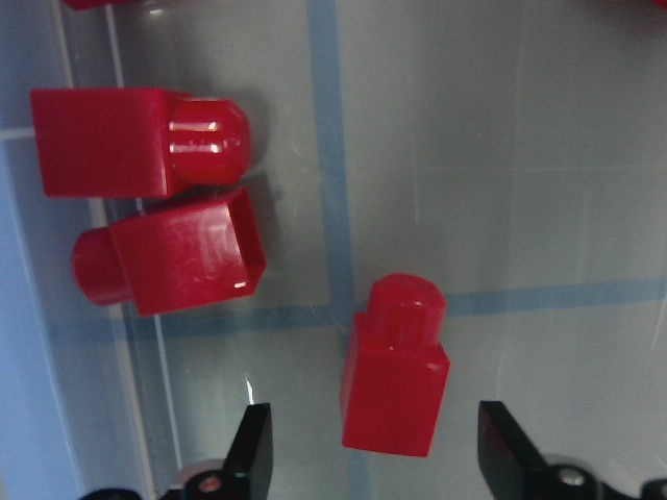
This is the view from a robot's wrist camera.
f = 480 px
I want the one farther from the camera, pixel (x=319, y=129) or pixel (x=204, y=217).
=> pixel (x=319, y=129)
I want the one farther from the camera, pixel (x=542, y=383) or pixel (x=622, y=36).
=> pixel (x=542, y=383)
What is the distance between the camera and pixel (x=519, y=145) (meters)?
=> 0.178
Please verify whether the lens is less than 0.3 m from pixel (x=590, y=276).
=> yes
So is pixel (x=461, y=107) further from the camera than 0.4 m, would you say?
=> no
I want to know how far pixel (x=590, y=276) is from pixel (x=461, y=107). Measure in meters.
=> 0.086
